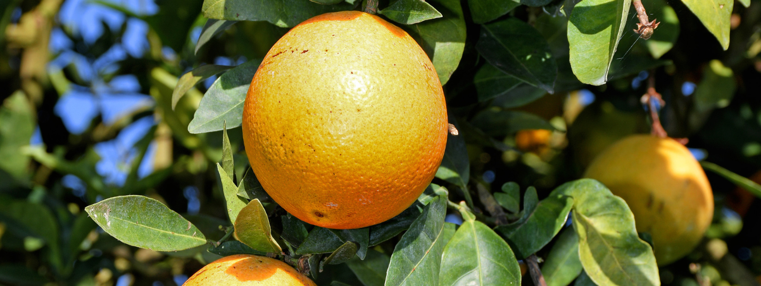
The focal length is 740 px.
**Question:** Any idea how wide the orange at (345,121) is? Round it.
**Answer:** Approximately 7 centimeters

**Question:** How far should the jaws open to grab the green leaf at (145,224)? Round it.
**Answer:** Approximately 2 centimeters

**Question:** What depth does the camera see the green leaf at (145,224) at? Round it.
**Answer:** Approximately 30 centimeters

